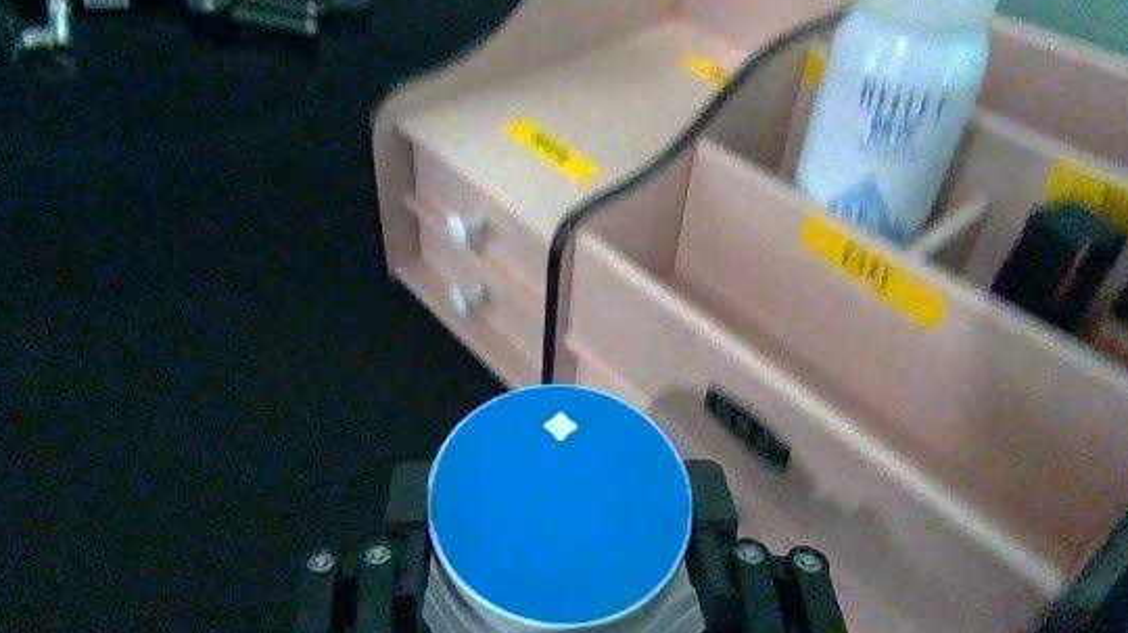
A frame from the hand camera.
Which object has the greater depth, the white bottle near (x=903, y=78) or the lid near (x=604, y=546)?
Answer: the white bottle
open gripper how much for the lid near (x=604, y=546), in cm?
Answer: 4 cm
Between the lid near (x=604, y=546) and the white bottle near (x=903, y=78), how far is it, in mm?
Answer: 165 mm
